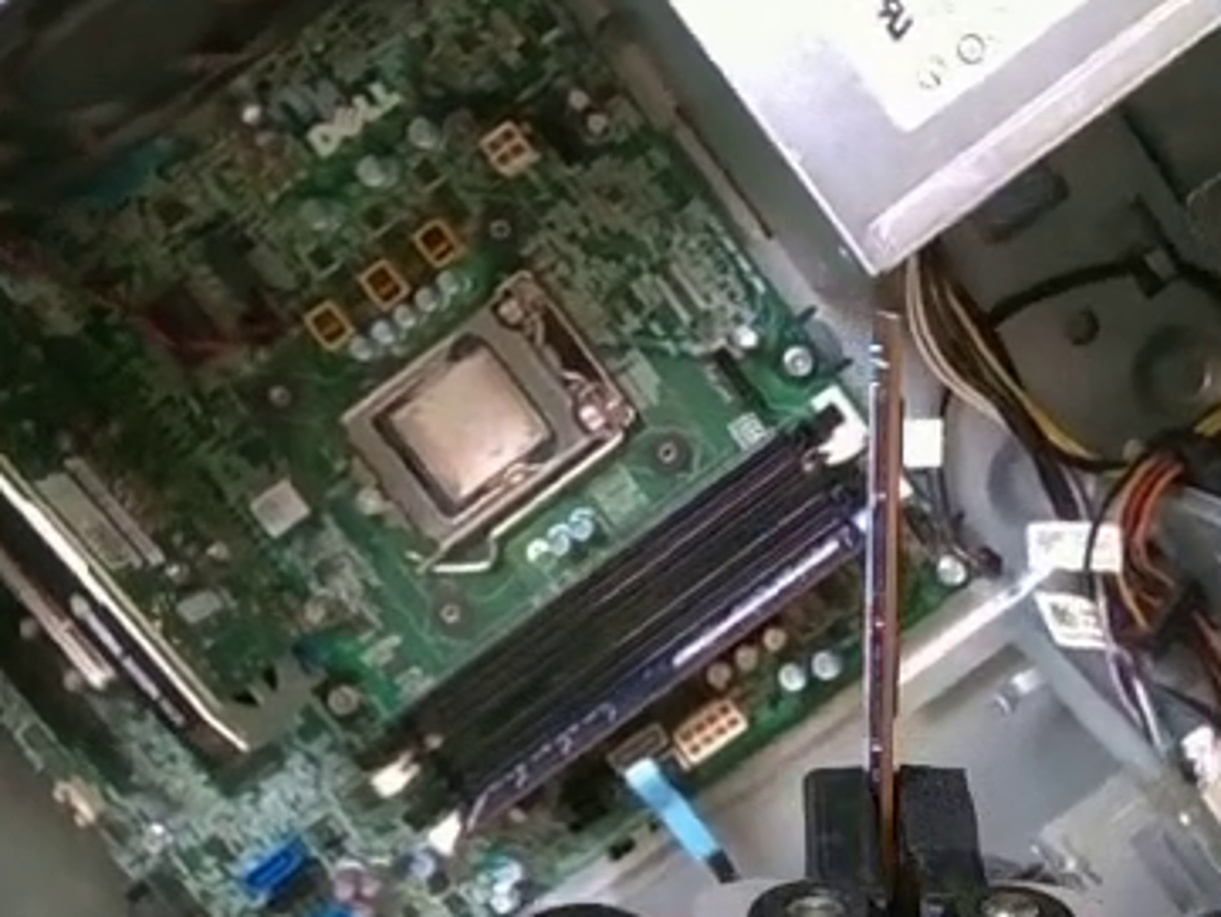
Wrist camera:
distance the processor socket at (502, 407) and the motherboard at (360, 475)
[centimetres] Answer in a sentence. In the real scene, the processor socket at (502, 407) and the motherboard at (360, 475) are separated by 4.4 cm, point to point.
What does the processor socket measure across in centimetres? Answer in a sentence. Width-wise, the processor socket comes in at 6.6 cm.
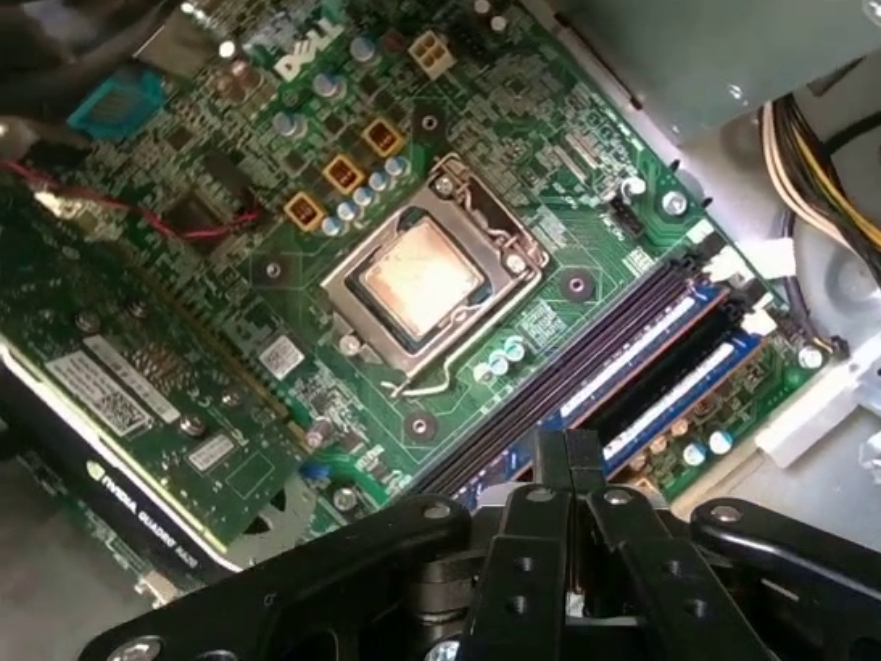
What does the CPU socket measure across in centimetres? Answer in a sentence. Width-wise, the CPU socket comes in at 6.8 cm.
